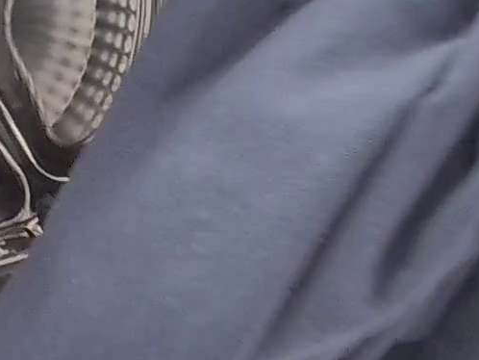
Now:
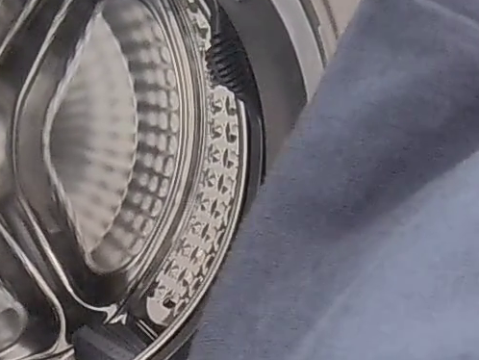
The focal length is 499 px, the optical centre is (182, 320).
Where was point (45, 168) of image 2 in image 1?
[7, 47]
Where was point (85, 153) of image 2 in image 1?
[47, 31]
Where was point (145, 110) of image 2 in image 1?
out of view
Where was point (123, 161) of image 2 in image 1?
[83, 38]
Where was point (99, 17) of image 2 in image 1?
out of view
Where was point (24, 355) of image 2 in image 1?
out of view
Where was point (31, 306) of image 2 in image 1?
out of view
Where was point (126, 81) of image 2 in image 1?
out of view
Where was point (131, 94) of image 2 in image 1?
out of view
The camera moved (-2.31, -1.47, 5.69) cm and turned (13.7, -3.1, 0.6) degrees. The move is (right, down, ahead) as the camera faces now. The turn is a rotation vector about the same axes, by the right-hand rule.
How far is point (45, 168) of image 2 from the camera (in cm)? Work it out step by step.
In image 1: (7, 47)
Lens distortion: too large to triangulate
Estimated depth ≈ 46.9 cm
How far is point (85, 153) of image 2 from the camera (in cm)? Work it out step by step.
In image 1: (47, 31)
Lens distortion: too large to triangulate
Estimated depth ≈ 50.3 cm
